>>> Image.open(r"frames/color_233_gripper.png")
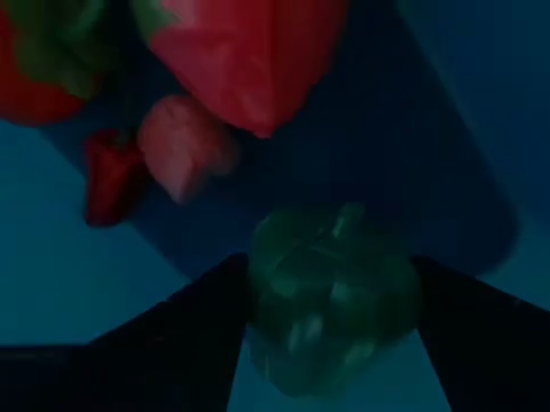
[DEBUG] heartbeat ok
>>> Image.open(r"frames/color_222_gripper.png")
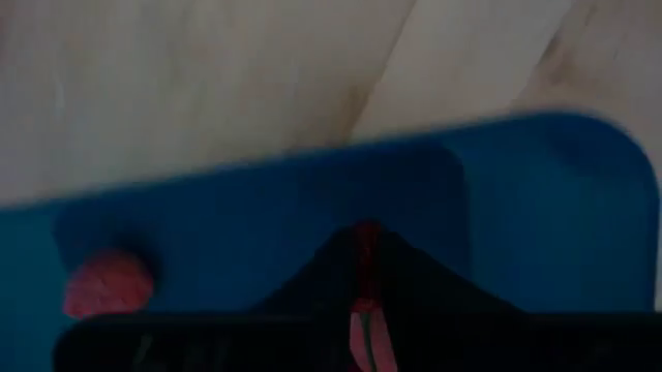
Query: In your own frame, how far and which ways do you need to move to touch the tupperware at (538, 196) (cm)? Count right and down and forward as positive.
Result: 6.7, -1.0, 2.1
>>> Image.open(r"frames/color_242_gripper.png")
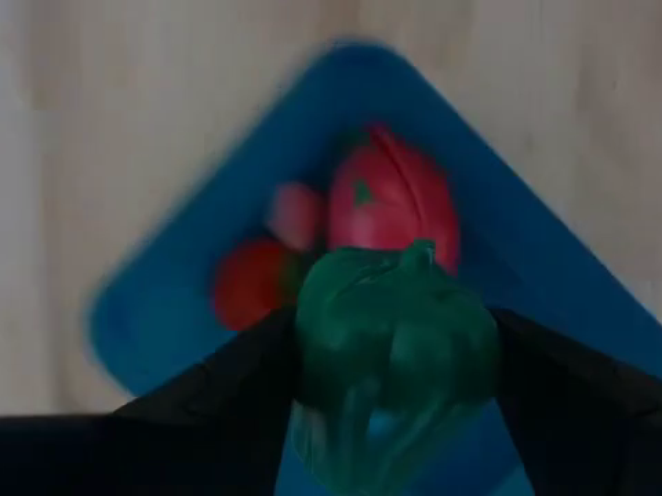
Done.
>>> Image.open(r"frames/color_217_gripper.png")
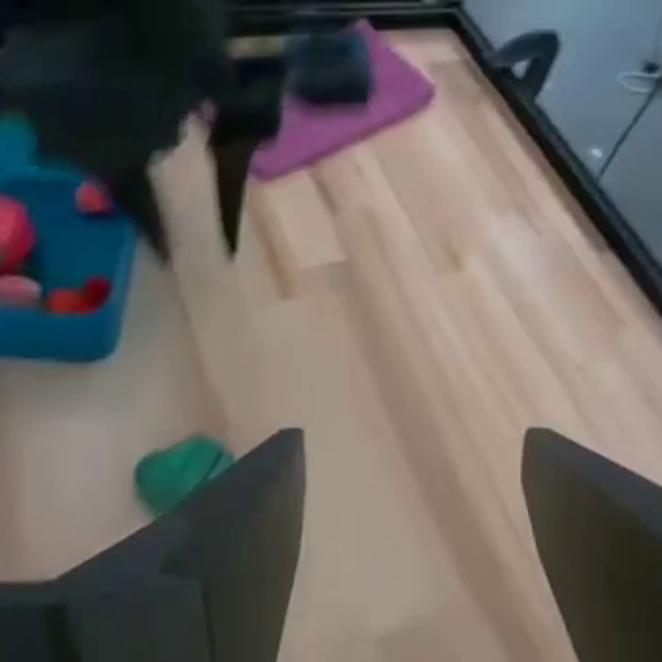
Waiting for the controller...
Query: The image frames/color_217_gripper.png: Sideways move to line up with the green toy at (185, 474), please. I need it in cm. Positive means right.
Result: -11.2
